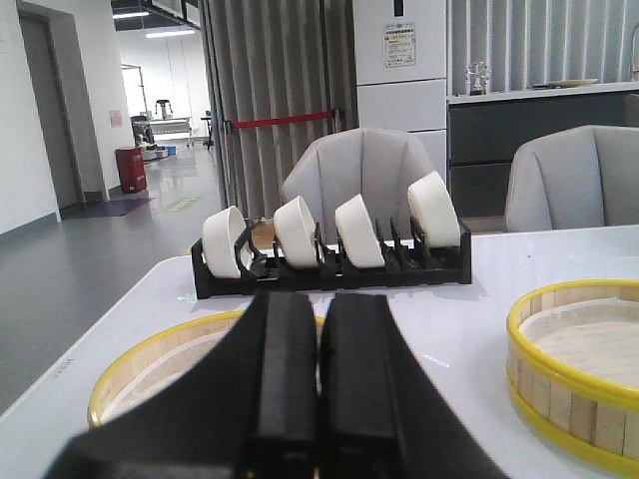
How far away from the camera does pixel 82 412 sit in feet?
1.564

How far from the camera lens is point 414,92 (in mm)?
3243

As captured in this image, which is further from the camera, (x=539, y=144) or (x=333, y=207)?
(x=333, y=207)

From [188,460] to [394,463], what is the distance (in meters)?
0.029

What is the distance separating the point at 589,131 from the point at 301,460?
4.021ft

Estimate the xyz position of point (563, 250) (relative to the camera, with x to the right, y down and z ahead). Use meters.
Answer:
(0.396, 0.055, 0.804)

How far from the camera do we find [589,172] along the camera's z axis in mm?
1095

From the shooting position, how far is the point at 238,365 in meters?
0.085

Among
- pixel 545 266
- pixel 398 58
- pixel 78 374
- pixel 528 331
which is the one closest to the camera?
pixel 528 331

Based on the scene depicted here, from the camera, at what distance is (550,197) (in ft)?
3.516

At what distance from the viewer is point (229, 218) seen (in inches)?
29.06

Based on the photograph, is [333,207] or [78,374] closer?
[78,374]

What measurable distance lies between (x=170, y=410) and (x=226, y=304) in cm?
64.3

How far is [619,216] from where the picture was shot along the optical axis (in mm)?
1063

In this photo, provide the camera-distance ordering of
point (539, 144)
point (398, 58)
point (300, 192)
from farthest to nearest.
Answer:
point (398, 58)
point (300, 192)
point (539, 144)

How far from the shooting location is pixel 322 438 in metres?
0.073

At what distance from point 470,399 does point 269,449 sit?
0.425m

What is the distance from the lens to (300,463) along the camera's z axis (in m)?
0.072

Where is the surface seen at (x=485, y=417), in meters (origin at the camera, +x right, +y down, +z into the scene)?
(0.142, 0.172, 0.423)

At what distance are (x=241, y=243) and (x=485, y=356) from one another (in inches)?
15.48

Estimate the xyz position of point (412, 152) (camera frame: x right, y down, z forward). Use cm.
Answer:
(28.7, -20.2, 151.7)

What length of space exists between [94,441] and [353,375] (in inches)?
1.61

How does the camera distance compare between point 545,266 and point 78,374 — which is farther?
point 545,266
